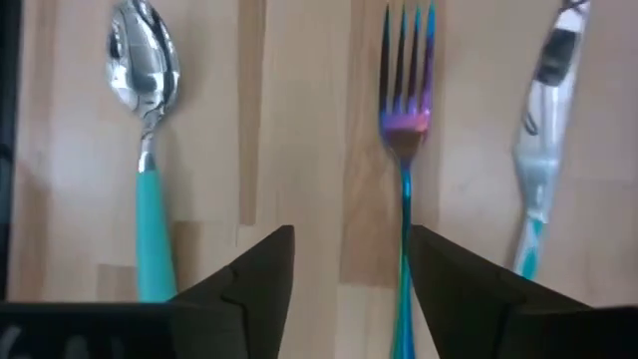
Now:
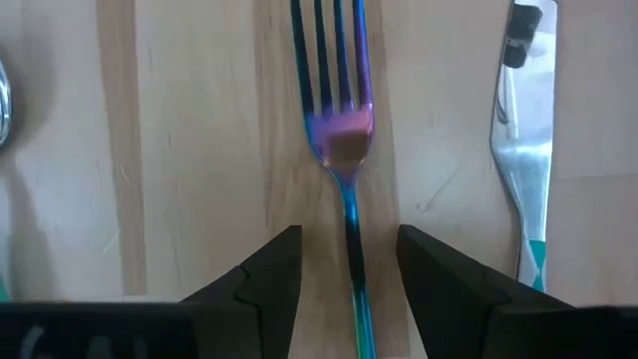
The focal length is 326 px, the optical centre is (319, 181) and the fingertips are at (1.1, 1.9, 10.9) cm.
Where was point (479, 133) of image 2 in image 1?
[507, 129]
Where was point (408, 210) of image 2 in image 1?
[446, 190]
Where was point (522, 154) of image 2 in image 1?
[537, 161]
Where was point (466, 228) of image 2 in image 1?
[486, 210]
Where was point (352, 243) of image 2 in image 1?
[405, 211]
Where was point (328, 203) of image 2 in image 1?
[390, 178]
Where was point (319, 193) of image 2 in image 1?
[384, 170]
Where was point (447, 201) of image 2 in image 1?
[476, 187]
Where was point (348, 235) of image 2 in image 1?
[403, 204]
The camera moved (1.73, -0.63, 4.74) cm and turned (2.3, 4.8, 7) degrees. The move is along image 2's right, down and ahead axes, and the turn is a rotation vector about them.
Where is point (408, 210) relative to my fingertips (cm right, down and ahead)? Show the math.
Match in image 1: (446, 190)
Lens distortion: small
Corrected for the turn = (446, 190) rotated by (-2.3, -4.8, -7) degrees = (417, 189)
Shift in y = 189 - 210 = -21 px
Pixels from centre = 189 - 181 = 8 px
Depth = (focal length × move down - pixels from centre × move ahead) / shift = (326 × (-0.63) - 8 × 4.74) / (-21) = (-205.38 - 37.92) / (-21) = -243.3 / (-21) = 11.6 cm
Right of the camera = (x - centre x) × depth / focal length = (408 - 319) × 11.6 / 326 = 3.2 cm
Down from the camera = (y - centre y) × depth / focal length = (210 - 181) × 11.6 / 326 = 1.0 cm
Offset = (right, down, depth) - fingertips = (3.2, 1.0, 11.6) - (1.1, 1.9, 10.9) = (2.1, -0.9, 0.7) cm
Is that point where the fingertips would close? maybe
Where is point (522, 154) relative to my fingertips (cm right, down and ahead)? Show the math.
Match in image 1: (537, 161)
Lens distortion: small
Corrected for the turn = (537, 161) rotated by (-2.3, -4.8, -7) degrees = (496, 151)
Shift in x = 496 - 522 = -26 px
Pixels from centre = 496 - 319 = 177 px
Depth = (focal length × move right - pixels from centre × move ahead) / shift = (326 × 1.73 - 177 × 4.74) / (-26) = (563.98 - 838.98) / (-26) = -275 / (-26) = 10.6 cm
Right of the camera = (x - centre x) × depth / focal length = (522 - 319) × 10.6 / 326 = 6.6 cm
Down from the camera = (y - centre y) × depth / focal length = (154 - 181) × 10.6 / 326 = -0.9 cm
Offset = (right, down, depth) - fingertips = (6.6, -0.9, 10.6) - (1.1, 1.9, 10.9) = (5.5, -2.8, -0.3) cm
Is that point where the fingertips would close? no
